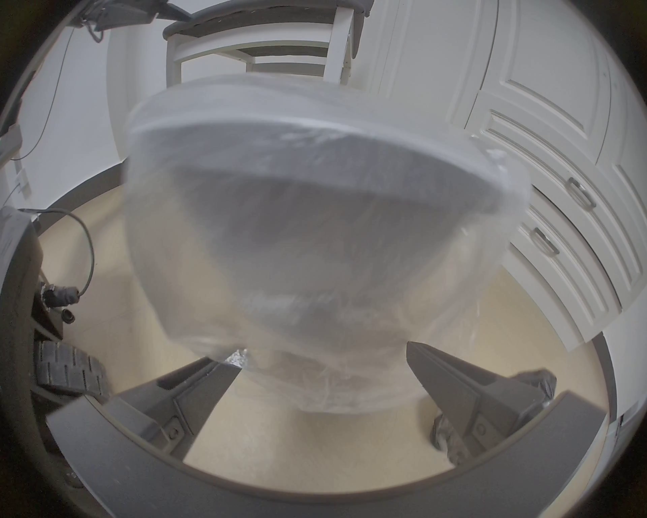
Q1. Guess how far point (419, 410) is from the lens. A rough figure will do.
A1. 7 inches

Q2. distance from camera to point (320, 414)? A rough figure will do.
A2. 6 inches

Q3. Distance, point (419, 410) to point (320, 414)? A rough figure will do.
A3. 5 inches

